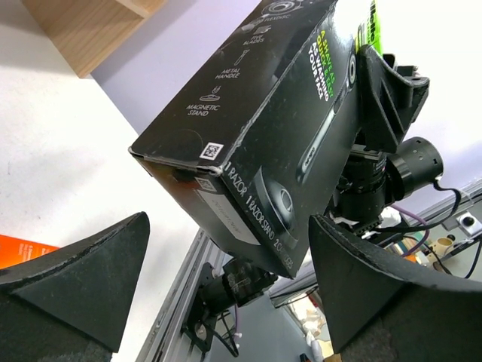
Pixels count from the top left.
- In the photo, does the orange pack appear to the left of the hand? (Y/N)
= Y.
- State the lateral offset of the box @ x=248, y=147 with respect to the gripper tips. (Unit: cm)
= 0.8 to the right
- Distance the end effector must still advance to come level with the orange pack, in cm? Number only.
= 5.6
